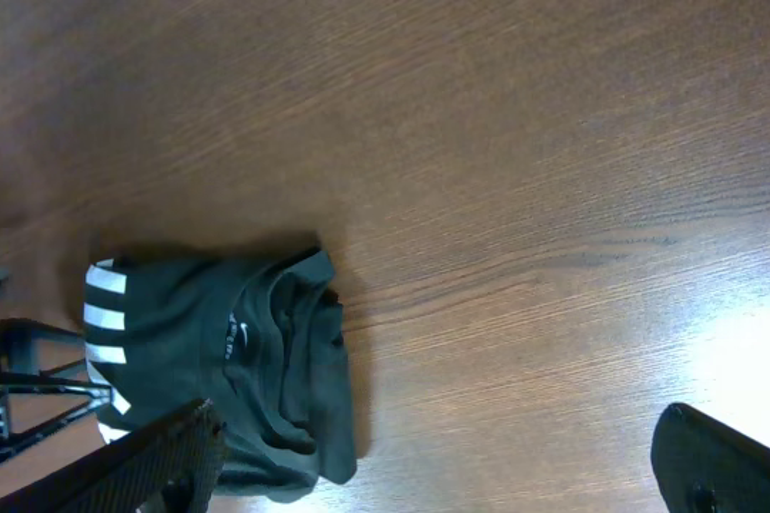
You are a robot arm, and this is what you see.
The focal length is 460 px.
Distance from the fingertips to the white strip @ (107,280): 15.0 inches.
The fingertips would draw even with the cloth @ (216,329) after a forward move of 9.2 inches.
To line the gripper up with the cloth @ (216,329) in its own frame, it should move 6.9 inches to the left and 5.2 inches down.
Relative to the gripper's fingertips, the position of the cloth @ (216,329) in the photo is higher.
